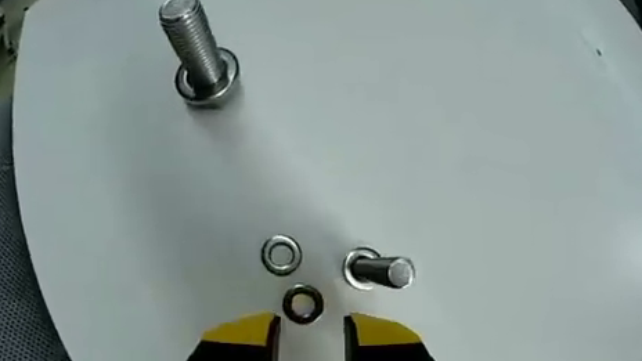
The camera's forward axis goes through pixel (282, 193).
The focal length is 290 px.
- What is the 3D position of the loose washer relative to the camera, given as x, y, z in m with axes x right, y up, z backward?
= [0.002, -0.054, -0.130]
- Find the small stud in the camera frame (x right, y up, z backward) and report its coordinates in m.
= [0.025, -0.025, -0.087]
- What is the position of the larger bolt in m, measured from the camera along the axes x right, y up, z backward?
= [-0.045, 0.063, -0.115]
